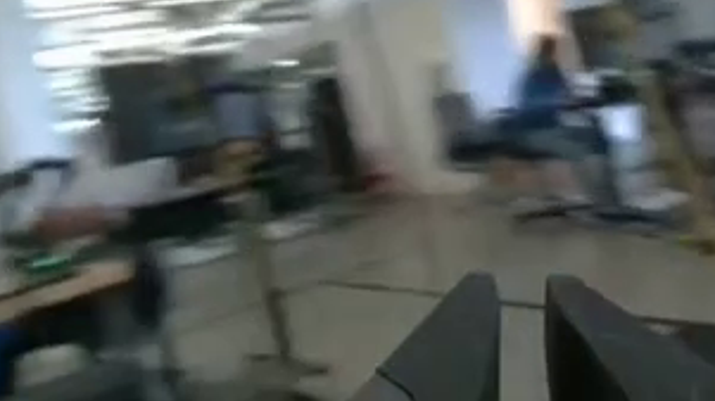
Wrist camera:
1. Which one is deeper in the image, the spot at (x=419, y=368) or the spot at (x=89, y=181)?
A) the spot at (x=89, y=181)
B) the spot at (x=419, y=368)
A
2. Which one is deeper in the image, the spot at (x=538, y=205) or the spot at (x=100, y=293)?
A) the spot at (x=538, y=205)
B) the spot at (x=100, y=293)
A
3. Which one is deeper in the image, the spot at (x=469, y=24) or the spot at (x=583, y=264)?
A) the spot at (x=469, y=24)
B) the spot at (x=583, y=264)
A
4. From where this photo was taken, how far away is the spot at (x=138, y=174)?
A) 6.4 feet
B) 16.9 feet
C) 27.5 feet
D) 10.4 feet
D
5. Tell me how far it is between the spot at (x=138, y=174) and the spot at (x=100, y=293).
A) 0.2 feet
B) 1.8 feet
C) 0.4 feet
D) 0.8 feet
B
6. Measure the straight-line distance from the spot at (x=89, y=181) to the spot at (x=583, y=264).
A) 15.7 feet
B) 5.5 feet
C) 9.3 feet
C
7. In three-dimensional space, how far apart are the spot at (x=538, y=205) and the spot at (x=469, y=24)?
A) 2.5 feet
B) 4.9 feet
B
